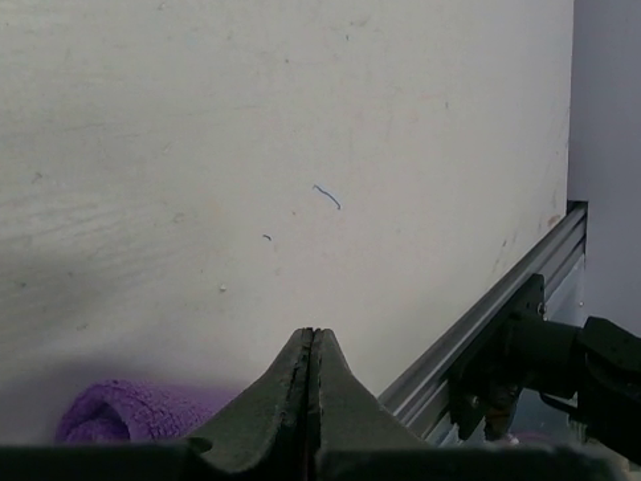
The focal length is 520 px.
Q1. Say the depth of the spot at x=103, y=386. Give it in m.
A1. 0.174m

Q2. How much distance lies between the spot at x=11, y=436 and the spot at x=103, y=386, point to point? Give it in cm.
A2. 2.9cm

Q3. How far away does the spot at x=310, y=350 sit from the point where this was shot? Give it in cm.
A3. 12.4cm

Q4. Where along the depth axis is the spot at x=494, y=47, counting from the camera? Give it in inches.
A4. 15.4in

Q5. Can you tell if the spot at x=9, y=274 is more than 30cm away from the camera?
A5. no

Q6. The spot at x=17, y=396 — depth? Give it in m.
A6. 0.155m

